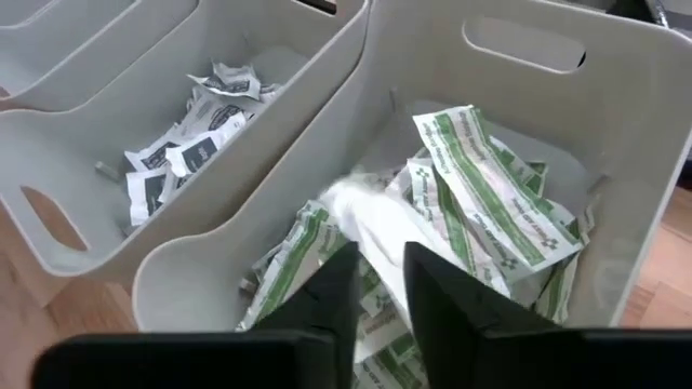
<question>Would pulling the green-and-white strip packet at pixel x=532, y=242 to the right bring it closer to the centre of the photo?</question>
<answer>no</answer>
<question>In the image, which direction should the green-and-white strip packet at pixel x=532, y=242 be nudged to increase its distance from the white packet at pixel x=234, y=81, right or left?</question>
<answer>right</answer>
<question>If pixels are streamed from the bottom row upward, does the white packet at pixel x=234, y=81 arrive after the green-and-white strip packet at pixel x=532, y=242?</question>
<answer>yes</answer>
